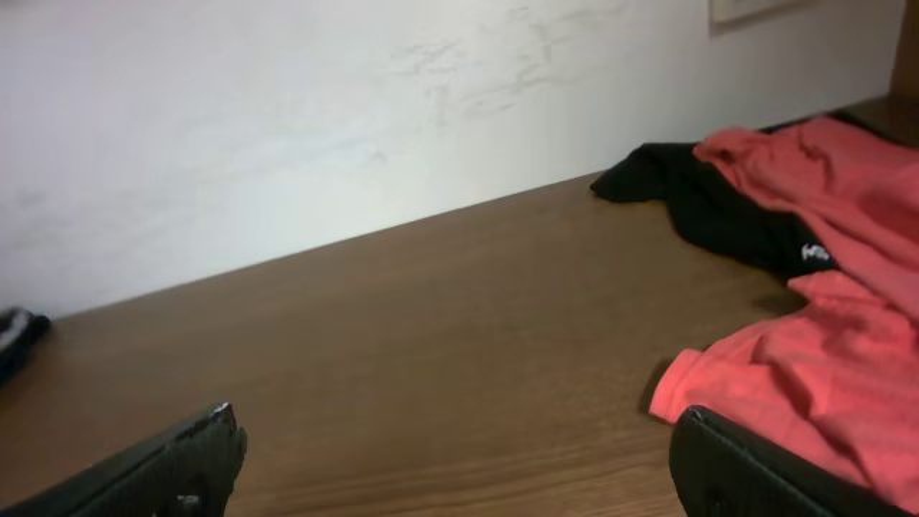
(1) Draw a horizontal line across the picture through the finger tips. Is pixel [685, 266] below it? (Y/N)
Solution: N.
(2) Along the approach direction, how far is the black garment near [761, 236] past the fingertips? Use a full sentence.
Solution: The gripper's remaining advance to be level with the black garment near [761, 236] is 275mm.
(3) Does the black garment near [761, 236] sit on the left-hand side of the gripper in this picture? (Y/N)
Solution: N
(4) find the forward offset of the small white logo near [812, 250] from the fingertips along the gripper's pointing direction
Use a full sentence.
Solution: To be level with the small white logo near [812, 250], the gripper must still advance 227mm.
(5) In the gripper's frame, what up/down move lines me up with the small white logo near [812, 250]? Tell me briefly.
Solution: You'd move 59mm down.
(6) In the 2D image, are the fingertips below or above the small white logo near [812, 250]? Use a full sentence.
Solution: In the 2D image, the fingertips are below the small white logo near [812, 250].
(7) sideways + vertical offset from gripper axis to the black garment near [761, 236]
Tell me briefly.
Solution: The gripper should go 244mm right and 68mm down.
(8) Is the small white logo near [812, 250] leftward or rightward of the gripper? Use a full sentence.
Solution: Relative to the gripper, the small white logo near [812, 250] is on the right.
